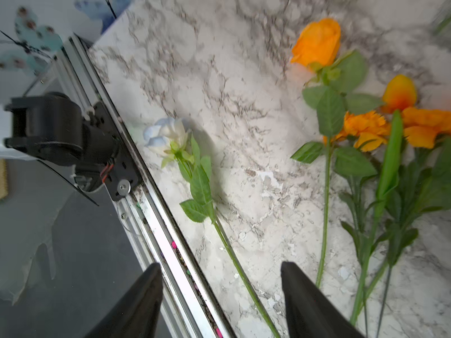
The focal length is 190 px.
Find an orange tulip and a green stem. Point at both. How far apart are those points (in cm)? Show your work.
Orange tulip: at (316, 47), depth ≈ 24.4 cm
Green stem: at (218, 227), depth ≈ 31.1 cm
Gap across the image ≈ 26.6 cm
Depth gap = 31.1 − 24.4 = 6.7 cm
Total distance = √(gap across the image² + depth gap²) = √(26.6² + 6.7²) = 27.4 cm
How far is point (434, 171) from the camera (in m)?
0.216
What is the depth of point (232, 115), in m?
0.324
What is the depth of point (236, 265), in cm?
29.1
